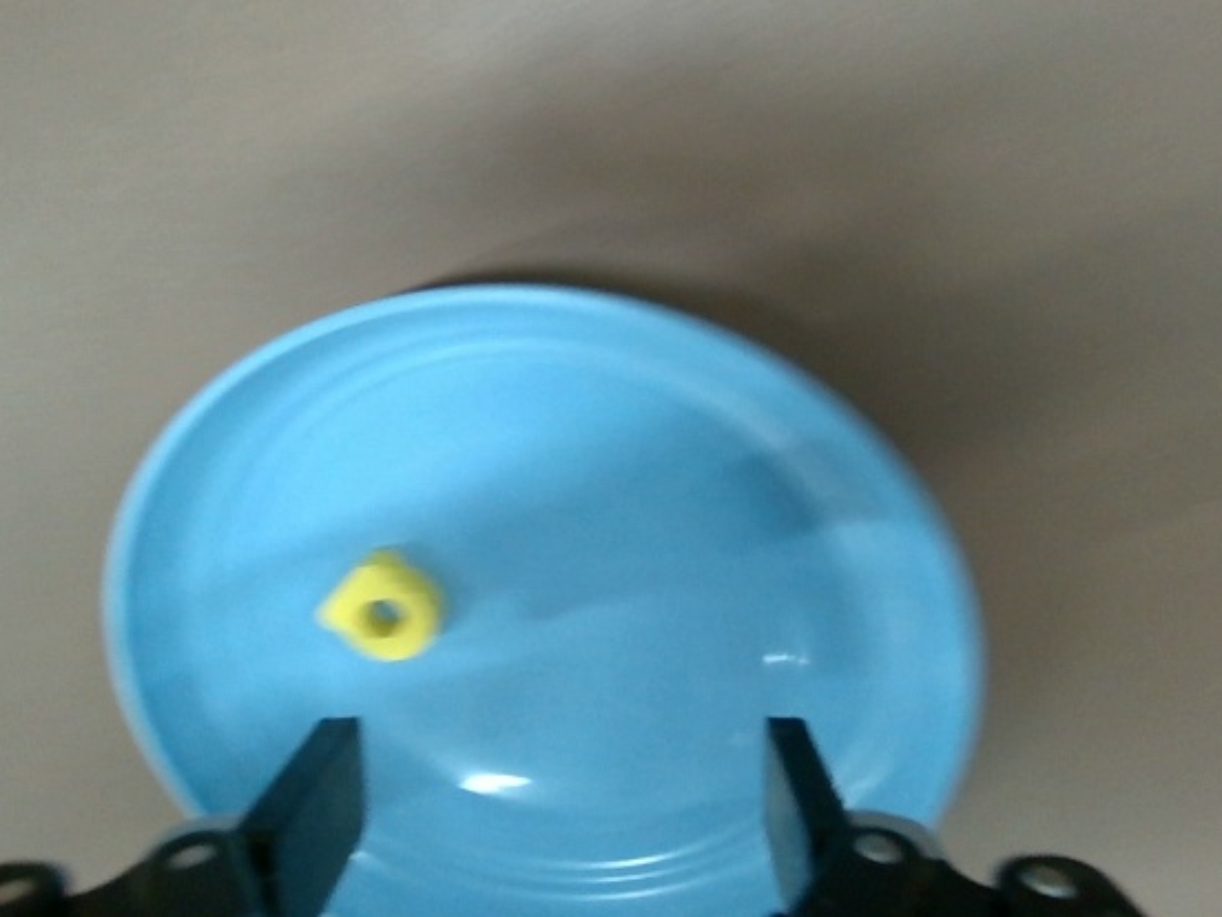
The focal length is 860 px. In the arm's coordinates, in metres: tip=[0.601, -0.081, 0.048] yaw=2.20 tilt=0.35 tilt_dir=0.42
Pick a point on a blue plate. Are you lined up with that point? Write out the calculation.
Blue plate: pixel (833, 528)
Spot straight below the gripper: (589, 599)
Offset right in the picture: about 0.055 m
Offset up in the picture: about 0.024 m
Picture right, in the arm's axes = (cos(yaw), sin(yaw)) = (cos(2.20), sin(2.20)) = (-0.589, 0.808)
Picture up, in the arm's axes = (-sin(yaw), cos(yaw)) = (-0.808, -0.589)
Move = offset right * picture right + offset up * picture up = 0.055 * (-0.589, 0.808) + 0.024 * (-0.808, -0.589) = (-0.052, 0.030) m
Goal = tip + move = (0.601, -0.081) + (-0.052, 0.030) = (0.549, -0.051) m
Distance to move = sqrt((-0.052)^2 + 0.030^2) = 0.060 m
Lined up (within 0.02 m)? 0.060 >= 0.02, so no
